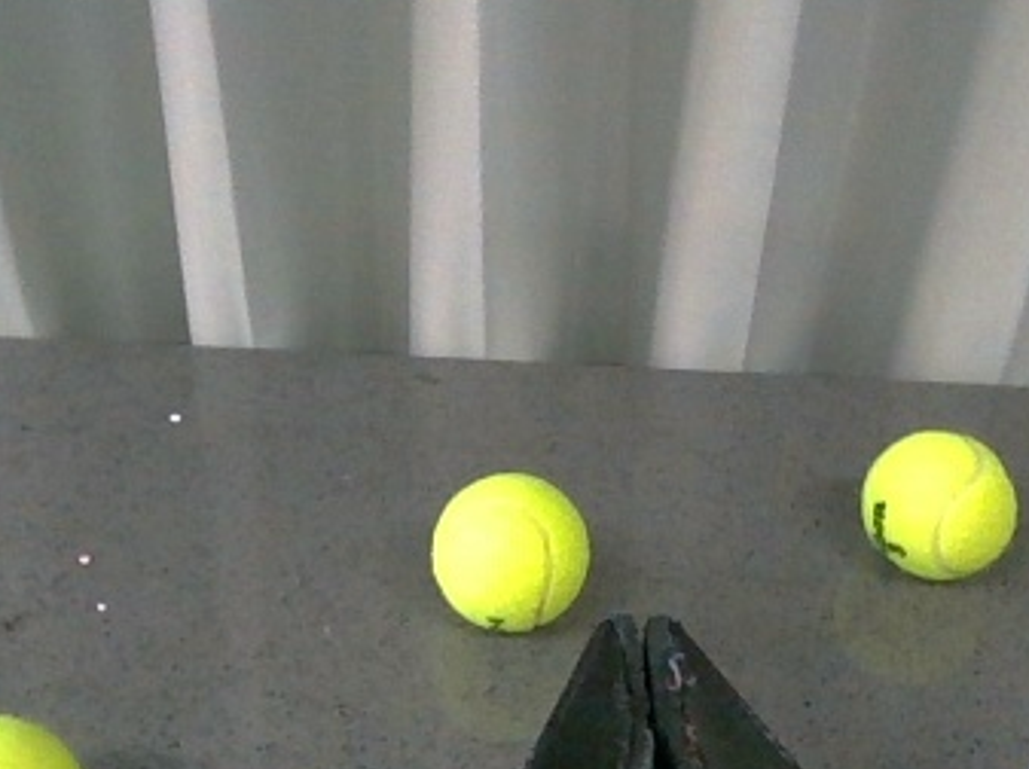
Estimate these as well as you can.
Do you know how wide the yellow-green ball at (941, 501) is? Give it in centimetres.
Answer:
Probably around 6.6 centimetres.
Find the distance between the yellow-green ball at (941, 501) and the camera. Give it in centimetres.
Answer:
About 54.3 centimetres.
